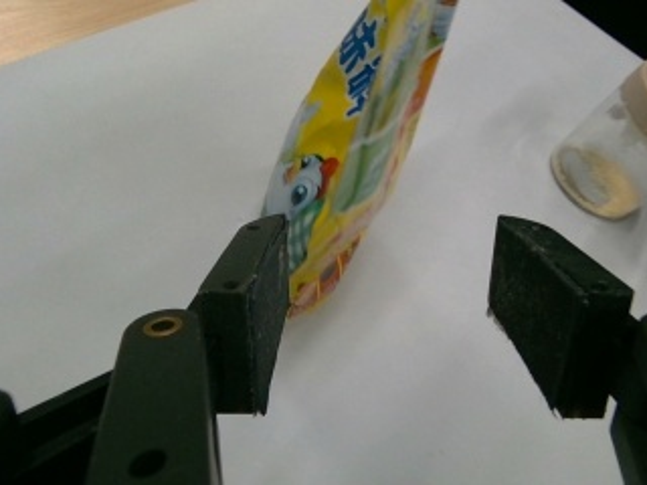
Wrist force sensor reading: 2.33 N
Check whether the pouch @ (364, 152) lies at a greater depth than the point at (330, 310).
No.

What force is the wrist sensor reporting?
The wrist sensor is reporting 2.33 N.

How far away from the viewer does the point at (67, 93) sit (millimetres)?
261 mm.

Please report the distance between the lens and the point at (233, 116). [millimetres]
287 mm.

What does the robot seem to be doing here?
Reaching to grasp an item

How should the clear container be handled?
Grip it gently and keep it steady

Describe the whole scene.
Two dark gripper jaws are open above a white surface. A colourful, mostly yellow packet with a cartoon bird on it is by the left jaw, and a clear container with something tan in it is at the right. A bit of light wood shows in the top left corner.

